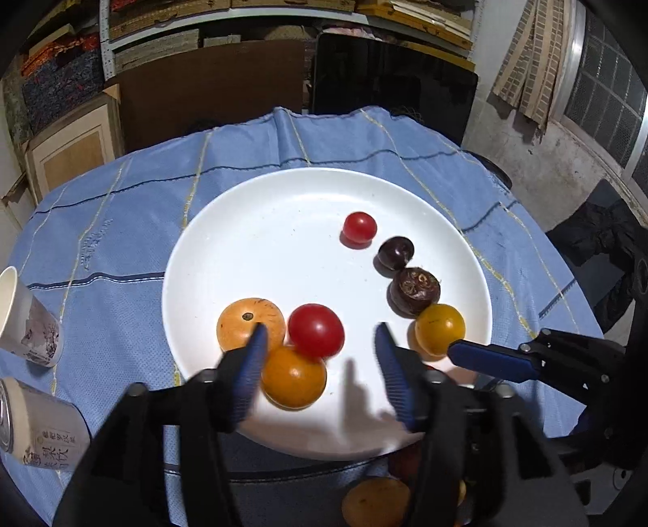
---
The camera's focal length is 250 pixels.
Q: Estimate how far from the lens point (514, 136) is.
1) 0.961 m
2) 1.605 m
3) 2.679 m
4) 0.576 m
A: 1
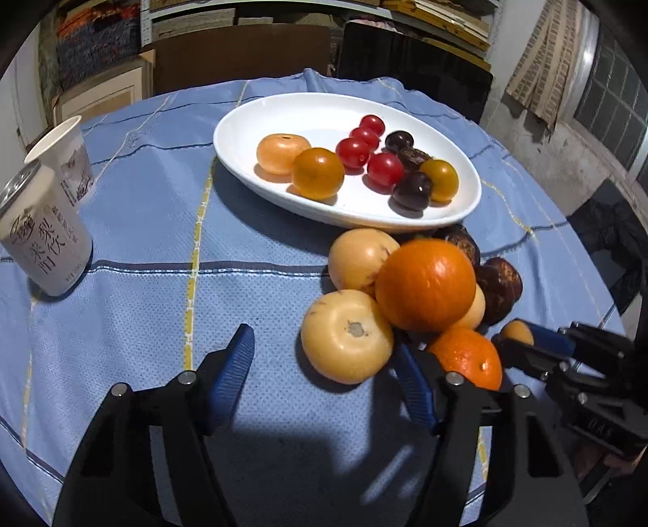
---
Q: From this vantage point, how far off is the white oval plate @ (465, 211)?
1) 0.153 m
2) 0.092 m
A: 1
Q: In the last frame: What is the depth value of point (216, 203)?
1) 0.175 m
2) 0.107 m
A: 1
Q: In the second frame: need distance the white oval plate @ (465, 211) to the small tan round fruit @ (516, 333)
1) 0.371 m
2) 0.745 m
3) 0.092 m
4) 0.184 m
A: 3
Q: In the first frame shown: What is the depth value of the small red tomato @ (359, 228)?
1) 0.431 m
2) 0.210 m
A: 2
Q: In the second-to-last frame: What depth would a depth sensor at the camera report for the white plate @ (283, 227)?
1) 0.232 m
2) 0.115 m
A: 1
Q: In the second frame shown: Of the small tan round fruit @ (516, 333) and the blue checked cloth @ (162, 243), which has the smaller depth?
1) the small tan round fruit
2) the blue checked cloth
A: 1
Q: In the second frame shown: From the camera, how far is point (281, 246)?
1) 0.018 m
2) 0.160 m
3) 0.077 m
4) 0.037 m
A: 2
